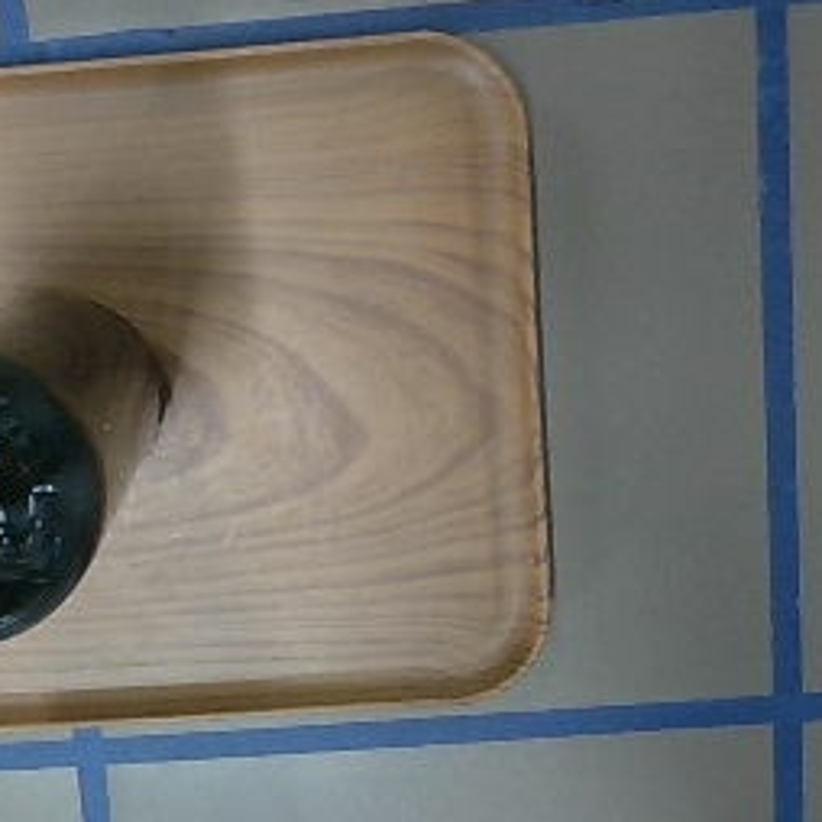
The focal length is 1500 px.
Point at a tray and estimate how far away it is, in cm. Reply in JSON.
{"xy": [305, 218], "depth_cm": 49.5}
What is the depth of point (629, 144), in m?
0.489
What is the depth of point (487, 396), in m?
0.502
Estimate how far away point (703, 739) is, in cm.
52.2
